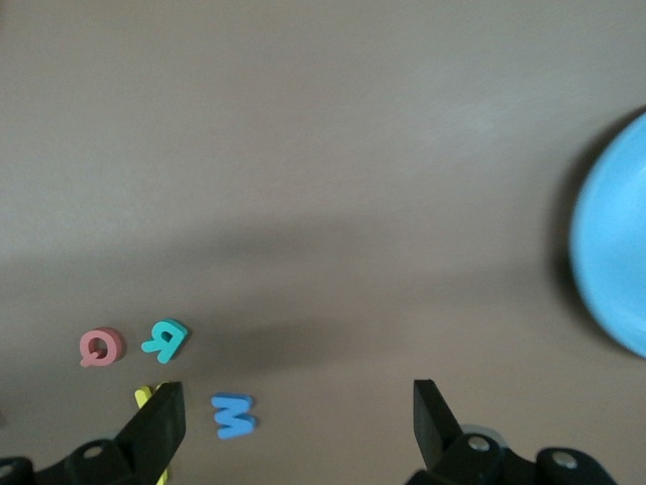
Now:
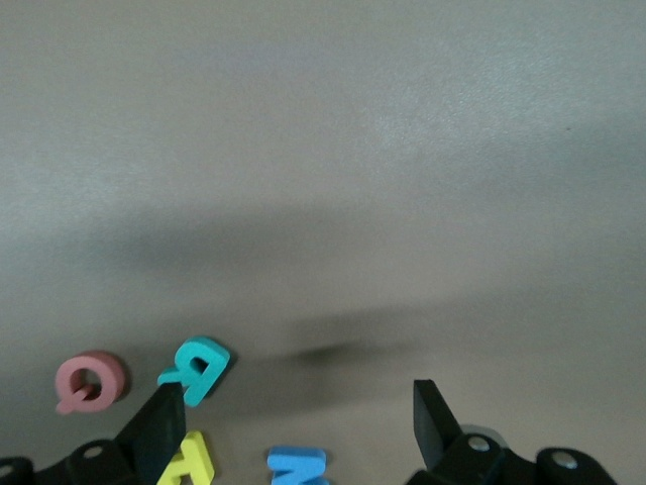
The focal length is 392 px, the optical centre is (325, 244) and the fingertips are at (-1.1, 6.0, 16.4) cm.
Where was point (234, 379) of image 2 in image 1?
[192, 346]
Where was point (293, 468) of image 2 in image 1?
[228, 406]
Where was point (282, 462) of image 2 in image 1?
[221, 402]
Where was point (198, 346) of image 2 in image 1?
[166, 324]
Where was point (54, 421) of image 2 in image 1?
[78, 372]
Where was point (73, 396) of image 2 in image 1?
[90, 355]
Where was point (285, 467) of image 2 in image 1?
[223, 405]
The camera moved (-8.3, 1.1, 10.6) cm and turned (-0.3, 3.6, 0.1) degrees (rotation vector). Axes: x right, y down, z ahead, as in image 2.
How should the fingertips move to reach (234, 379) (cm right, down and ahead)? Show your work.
Same point in image 1: (192, 346)
Lens distortion: small
Without the rotation = (192, 346) rotated by (0.3, -3.6, -0.1) degrees = (164, 346)
Shift in x = 164 - 234 = -70 px
Pixels from centre = 164 - 325 = -161 px
Depth = (focal length * move right - pixels from centre * move ahead) / shift = (392 * (-8.3) - (-161) * 10.6) / (-70) = (-3253.6 - (-1706.6)) / (-70) = -1547 / (-70) = 22.1 cm
Right of the camera = (x - centre x) * depth / focal length = (234 - 325) * 22.1 / 392 = -5.1 cm
Down from the camera = (y - centre y) * depth / focal length = (379 - 244) * 22.1 / 392 = 7.6 cm
Offset = (right, down, depth) - fingertips = (-5.1, 7.6, 22.1) - (-1.1, 6.0, 16.4) = (-4.0, 1.6, 5.7) cm
If I closed now, would that point be between the fingertips? no
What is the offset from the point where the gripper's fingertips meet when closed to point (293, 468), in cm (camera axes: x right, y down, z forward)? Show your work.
Same point in image 1: (228, 406)
Lens distortion: small
Without the rotation = (228, 406) rotated by (0.3, -3.6, -0.1) degrees = (202, 407)
Shift in x = 202 - 293 = -91 px
Pixels from centre = 202 - 325 = -123 px
Depth = (focal length * move right - pixels from centre * move ahead) / shift = (392 * (-8.3) - (-123) * 10.6) / (-91) = (-3253.6 - (-1303.8)) / (-91) = -1949.8 / (-91) = 21.4 cm
Right of the camera ≈ -1.8 cm
Down from the camera ≈ 12.4 cm
Offset = (right, down, depth) - fingertips = (-1.8, 12.4, 21.4) - (-1.1, 6.0, 16.4) = (-0.7, 6.4, 5.0) cm
If I closed now, would that point be between the fingertips? no
